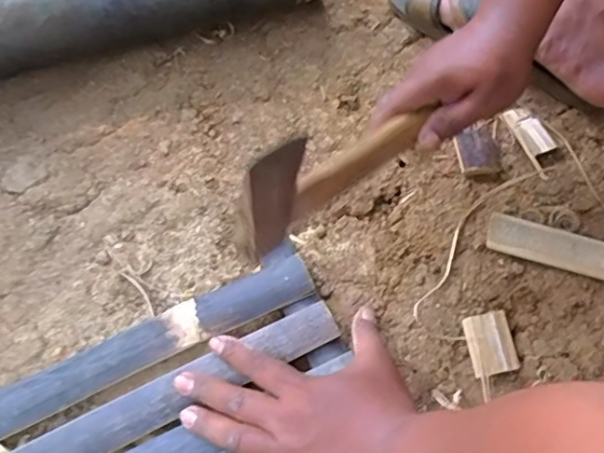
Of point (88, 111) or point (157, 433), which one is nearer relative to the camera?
point (157, 433)

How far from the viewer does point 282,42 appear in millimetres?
607

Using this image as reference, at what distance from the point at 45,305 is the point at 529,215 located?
0.435m

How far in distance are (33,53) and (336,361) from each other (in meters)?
0.422

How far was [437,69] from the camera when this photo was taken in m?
0.405

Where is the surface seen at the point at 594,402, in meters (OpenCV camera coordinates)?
(0.101, 0.060, 0.189)

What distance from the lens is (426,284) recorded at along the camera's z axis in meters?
0.487

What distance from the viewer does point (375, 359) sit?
16.34 inches

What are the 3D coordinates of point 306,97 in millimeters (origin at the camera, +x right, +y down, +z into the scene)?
(5, -134, 580)

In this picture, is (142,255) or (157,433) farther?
(142,255)

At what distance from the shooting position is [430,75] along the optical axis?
1.327ft

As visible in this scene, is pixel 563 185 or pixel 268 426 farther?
pixel 563 185

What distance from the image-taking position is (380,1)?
2.059 feet

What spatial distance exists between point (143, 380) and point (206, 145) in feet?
0.743

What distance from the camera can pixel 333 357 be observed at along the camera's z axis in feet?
1.477

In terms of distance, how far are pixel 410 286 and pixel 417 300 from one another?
14 millimetres

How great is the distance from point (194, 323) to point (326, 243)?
0.134 metres

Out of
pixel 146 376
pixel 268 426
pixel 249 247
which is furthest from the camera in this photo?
pixel 146 376

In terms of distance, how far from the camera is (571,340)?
0.461 meters

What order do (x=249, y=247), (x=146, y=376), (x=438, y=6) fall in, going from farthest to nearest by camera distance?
(x=438, y=6), (x=146, y=376), (x=249, y=247)

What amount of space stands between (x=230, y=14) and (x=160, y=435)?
0.408 m

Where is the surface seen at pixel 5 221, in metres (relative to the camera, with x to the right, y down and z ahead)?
(-0.264, -0.005, 0.526)

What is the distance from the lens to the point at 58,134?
569mm
